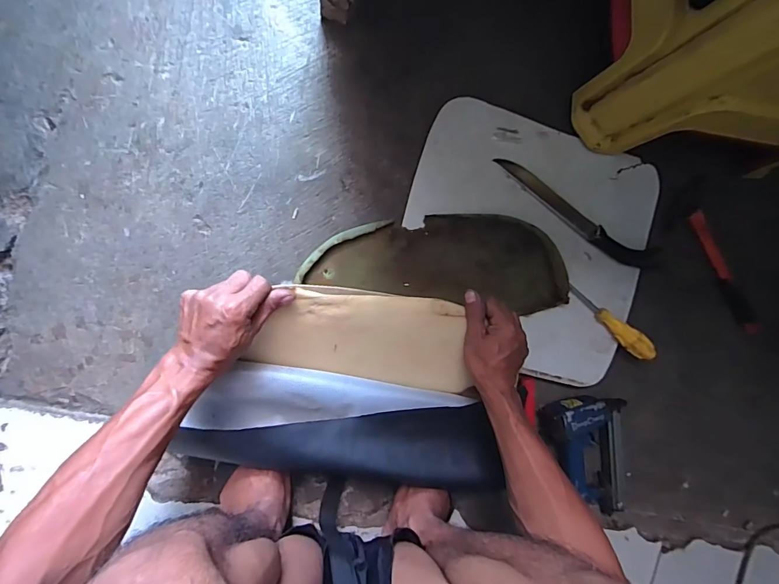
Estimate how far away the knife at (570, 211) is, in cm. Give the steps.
Edges: (492, 160), (655, 261)
Actual span across the line of sight ≈ 29.2 cm
Span in pixels = √((655 - 492)² + (261 - 160)²) = 192 px
Focal length ≈ 420 px
Distance from the camera = focal length · actual span / span in pixels = 420 · 29.2 / 192 = 63.9 cm
